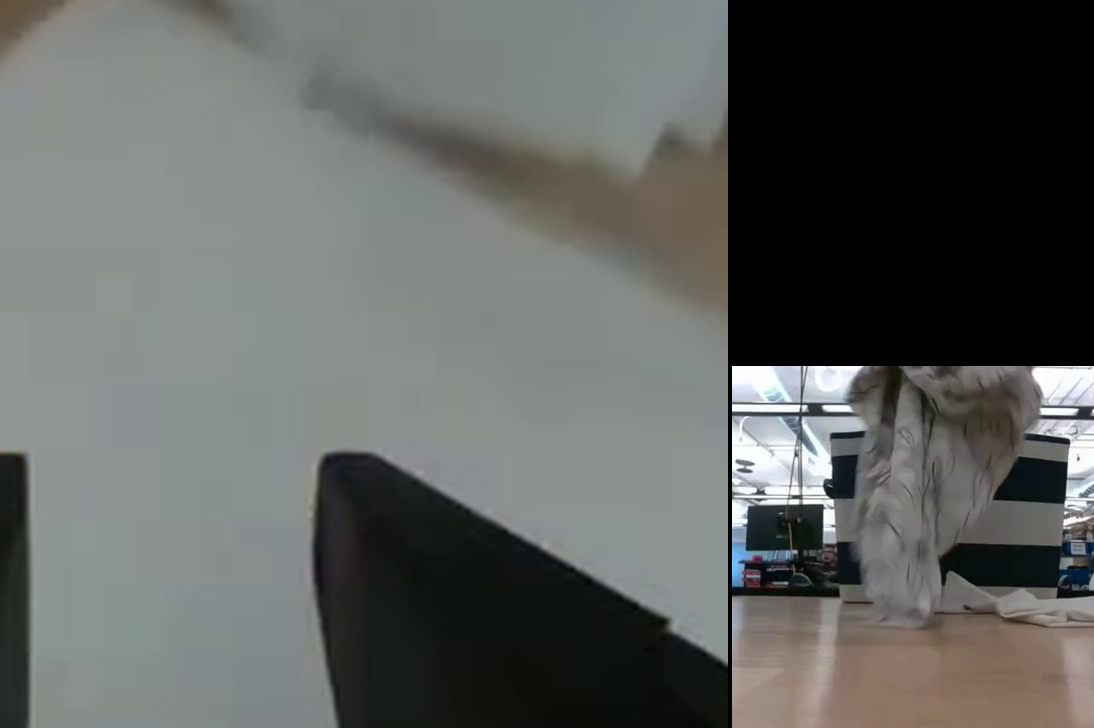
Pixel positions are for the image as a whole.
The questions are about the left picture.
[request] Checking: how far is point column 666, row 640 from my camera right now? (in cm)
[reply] 8 centimeters
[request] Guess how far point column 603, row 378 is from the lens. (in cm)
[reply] 20 centimeters
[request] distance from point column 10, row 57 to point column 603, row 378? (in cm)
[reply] 10 centimeters
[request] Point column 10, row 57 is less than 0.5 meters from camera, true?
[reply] yes
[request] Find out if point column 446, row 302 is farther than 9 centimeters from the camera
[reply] yes
